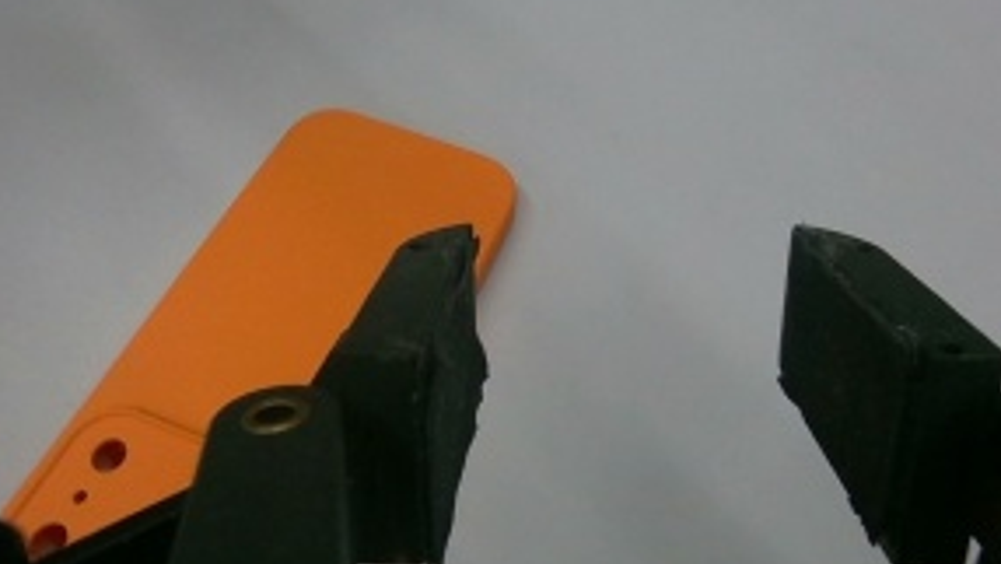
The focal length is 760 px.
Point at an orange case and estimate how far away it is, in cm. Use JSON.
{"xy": [362, 183], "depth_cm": 22.3}
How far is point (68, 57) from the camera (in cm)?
25.6
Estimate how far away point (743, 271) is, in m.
0.23
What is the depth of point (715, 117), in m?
0.26
